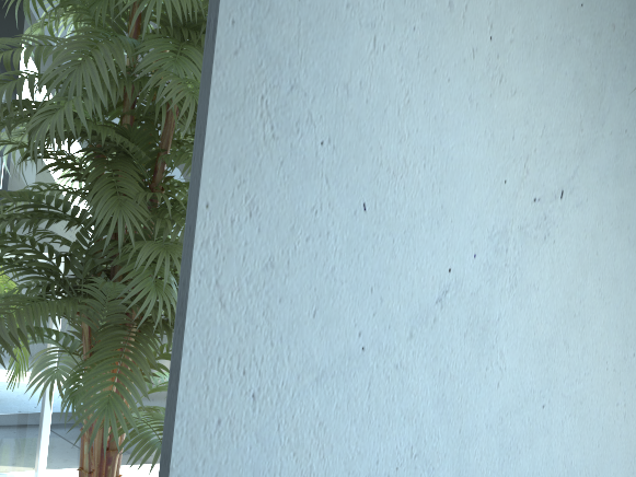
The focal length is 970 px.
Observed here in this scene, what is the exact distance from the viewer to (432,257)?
1.61m

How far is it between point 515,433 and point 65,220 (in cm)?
92

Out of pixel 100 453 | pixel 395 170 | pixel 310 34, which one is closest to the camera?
pixel 100 453

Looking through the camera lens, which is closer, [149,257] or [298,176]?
[149,257]

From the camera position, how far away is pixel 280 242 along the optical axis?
144 centimetres

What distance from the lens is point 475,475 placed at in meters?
1.70

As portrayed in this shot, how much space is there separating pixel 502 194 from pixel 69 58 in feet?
2.58

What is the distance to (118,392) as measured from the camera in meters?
1.32

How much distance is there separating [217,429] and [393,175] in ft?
1.59

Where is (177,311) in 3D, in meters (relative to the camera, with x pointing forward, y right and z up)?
(1.37, -0.20, -0.10)

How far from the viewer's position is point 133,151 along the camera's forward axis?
1.32 meters

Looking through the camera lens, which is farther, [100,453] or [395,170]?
[395,170]

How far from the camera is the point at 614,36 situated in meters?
1.84

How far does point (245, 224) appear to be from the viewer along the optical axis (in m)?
1.40

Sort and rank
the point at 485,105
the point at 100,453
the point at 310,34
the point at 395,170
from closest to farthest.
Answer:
the point at 100,453 → the point at 310,34 → the point at 395,170 → the point at 485,105

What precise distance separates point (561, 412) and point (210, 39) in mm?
975

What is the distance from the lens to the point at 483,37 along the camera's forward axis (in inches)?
64.6

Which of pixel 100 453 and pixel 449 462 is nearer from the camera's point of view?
pixel 100 453

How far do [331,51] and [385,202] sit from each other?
0.25m

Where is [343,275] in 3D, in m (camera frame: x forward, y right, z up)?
(1.51, 0.04, -0.06)

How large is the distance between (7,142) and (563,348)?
3.55 feet

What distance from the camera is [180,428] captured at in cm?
136

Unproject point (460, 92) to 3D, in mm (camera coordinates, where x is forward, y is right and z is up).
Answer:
(1620, 238, 244)
